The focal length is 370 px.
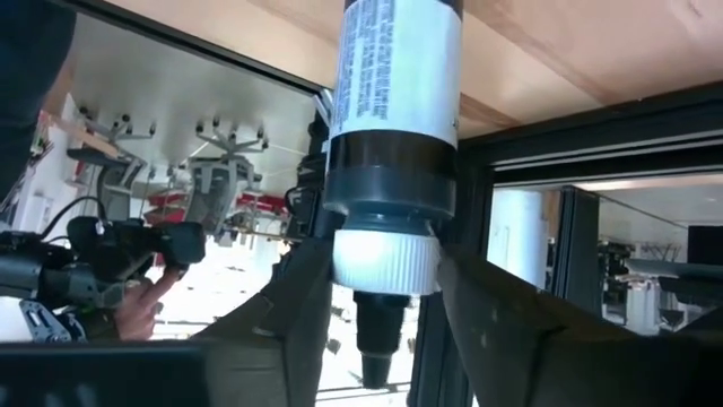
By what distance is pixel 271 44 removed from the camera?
16.9cm

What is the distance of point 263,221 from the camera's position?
4.203 meters

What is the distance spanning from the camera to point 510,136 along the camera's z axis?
22.8cm

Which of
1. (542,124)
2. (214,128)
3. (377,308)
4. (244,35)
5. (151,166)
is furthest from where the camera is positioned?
(151,166)

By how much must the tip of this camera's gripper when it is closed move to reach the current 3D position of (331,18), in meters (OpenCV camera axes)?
(-0.022, -0.092, 0.036)

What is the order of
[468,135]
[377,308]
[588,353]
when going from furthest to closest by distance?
1. [468,135]
2. [377,308]
3. [588,353]

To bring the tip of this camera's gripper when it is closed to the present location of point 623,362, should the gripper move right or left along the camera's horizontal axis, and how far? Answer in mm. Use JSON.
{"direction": "right", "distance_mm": 20}

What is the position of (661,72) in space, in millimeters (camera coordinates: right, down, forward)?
(122, -53, 148)

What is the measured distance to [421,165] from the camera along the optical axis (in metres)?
0.098

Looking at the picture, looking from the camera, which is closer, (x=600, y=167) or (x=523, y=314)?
(x=523, y=314)

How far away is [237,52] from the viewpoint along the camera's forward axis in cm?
17.8

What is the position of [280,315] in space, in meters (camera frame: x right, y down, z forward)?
(-0.014, 0.020, 0.066)

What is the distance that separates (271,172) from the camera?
3.663m

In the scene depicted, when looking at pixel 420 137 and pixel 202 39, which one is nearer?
pixel 420 137

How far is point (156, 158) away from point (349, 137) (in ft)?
13.076

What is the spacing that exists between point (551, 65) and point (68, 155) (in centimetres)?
371.7

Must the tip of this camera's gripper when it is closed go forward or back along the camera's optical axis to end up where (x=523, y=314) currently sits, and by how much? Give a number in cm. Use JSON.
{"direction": "back", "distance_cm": 4.5}

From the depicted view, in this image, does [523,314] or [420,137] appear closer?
[523,314]

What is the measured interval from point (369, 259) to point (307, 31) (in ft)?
0.353

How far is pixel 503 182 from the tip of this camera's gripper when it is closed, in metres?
0.215

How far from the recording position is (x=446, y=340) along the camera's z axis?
222mm

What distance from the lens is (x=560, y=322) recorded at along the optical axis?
61mm

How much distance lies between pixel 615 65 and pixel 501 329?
0.135 meters

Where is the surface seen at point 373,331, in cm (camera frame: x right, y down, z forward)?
(0.3, 3.3, 9.6)

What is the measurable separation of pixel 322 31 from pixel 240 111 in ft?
8.795

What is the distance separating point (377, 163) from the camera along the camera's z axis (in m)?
0.098

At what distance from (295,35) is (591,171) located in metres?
0.198
